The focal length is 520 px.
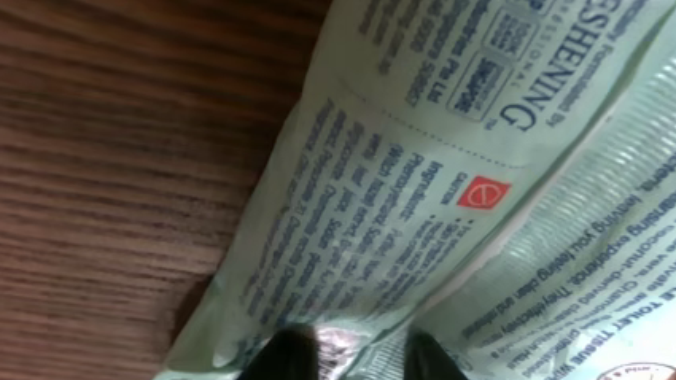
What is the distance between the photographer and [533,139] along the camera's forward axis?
67 mm

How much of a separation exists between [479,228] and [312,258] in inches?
1.04

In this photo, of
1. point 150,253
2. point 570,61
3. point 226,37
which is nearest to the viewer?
point 570,61

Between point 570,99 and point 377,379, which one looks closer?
point 570,99

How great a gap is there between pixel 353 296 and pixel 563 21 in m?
0.05

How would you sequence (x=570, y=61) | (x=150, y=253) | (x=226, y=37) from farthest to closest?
(x=150, y=253) > (x=226, y=37) > (x=570, y=61)

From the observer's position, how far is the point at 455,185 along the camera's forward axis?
7.1 centimetres

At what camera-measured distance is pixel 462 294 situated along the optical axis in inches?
3.40

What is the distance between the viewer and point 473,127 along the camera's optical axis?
66 mm

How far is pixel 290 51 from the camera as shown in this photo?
8.3cm

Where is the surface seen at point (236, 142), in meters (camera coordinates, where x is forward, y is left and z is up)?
(0.090, 0.018, 0.008)

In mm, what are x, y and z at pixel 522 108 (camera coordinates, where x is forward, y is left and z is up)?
(64, -23, 10)

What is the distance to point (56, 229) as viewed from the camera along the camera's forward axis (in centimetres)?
9.8

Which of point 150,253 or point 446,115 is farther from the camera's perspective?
point 150,253

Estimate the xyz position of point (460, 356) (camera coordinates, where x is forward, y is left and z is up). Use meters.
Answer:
(0.093, -0.022, -0.030)

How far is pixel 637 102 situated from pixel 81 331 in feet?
0.36

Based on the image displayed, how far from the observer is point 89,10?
0.08 m

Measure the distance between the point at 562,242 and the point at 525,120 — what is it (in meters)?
0.02

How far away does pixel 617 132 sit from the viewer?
0.221 ft

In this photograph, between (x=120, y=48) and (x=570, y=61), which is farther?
(x=120, y=48)

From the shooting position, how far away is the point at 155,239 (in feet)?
0.33

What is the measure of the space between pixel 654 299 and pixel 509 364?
2.6 centimetres
